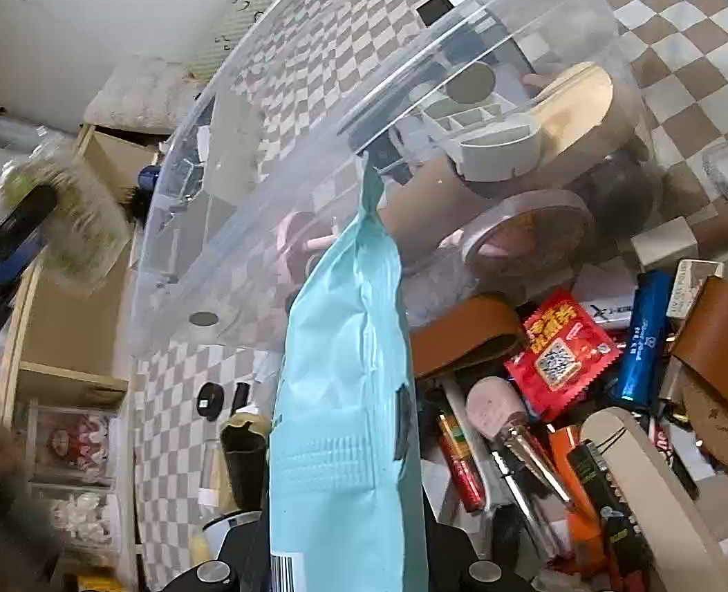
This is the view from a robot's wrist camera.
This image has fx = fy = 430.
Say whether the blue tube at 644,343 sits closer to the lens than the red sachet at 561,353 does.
Yes
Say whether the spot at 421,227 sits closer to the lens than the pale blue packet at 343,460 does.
No
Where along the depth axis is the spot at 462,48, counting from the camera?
11.7 centimetres or so.
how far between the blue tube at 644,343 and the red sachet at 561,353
It's about 5.3 centimetres.
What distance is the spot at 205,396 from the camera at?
The depth is 54.0 centimetres.
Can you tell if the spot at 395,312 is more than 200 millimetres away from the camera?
No
